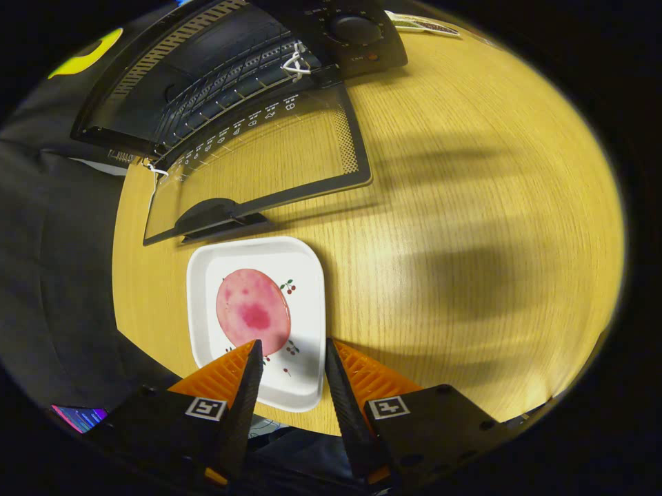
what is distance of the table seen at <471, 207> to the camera The depth of the table seen at <471, 207> is 122 millimeters.
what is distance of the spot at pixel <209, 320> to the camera The depth of the spot at pixel <209, 320> is 193 millimeters.
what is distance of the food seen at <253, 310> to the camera The depth of the food seen at <253, 310> is 170 millimeters.
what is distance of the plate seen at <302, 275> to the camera The depth of the plate seen at <302, 275> is 160 millimeters.
